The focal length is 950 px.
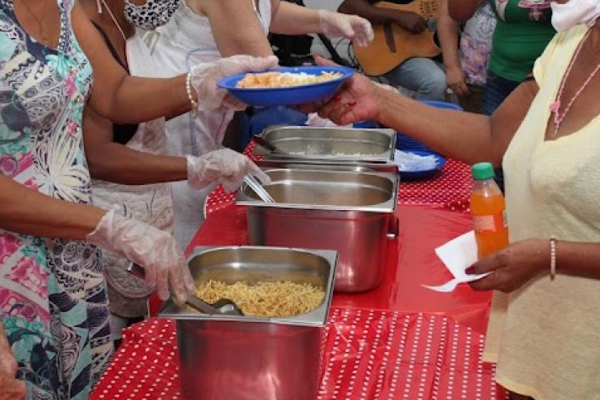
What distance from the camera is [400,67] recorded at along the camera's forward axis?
17.2 ft

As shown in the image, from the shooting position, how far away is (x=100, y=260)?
6.53ft

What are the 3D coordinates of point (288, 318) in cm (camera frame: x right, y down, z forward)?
(-2, 18, 144)

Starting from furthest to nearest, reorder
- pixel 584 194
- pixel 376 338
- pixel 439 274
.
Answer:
pixel 439 274
pixel 376 338
pixel 584 194

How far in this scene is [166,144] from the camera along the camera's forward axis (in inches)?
104

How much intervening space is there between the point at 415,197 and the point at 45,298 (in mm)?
1174

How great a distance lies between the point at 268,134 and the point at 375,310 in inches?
35.1

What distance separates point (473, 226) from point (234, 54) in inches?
37.3

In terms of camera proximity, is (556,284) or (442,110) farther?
(442,110)

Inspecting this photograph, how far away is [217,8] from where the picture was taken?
2787mm

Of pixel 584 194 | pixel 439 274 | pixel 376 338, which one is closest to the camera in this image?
pixel 584 194

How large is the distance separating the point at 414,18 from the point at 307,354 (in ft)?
12.8

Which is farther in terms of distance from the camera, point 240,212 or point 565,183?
point 240,212

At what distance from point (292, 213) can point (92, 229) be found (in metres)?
0.48

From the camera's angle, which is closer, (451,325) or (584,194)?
(584,194)

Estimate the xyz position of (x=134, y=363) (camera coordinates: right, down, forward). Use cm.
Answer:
(-30, 29, 171)

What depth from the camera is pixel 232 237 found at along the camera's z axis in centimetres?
232

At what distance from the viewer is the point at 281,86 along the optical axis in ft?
7.14

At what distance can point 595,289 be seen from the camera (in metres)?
1.57

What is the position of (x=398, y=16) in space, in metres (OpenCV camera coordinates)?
(0.54, -1.00, 5.17)

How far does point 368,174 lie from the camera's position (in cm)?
232

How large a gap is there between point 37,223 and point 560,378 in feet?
3.11

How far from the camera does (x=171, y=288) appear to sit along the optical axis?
5.32 ft
